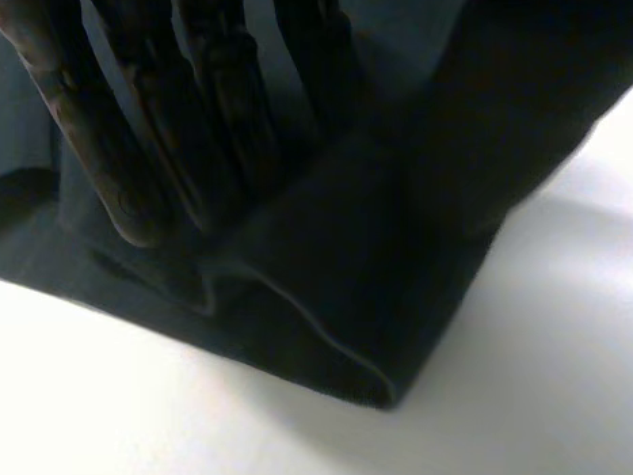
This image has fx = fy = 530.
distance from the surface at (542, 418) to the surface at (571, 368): 14 millimetres.
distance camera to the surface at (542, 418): 127 millimetres.
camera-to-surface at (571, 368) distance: 131 millimetres.
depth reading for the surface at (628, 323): 134 millimetres.
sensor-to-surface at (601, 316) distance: 136 millimetres.
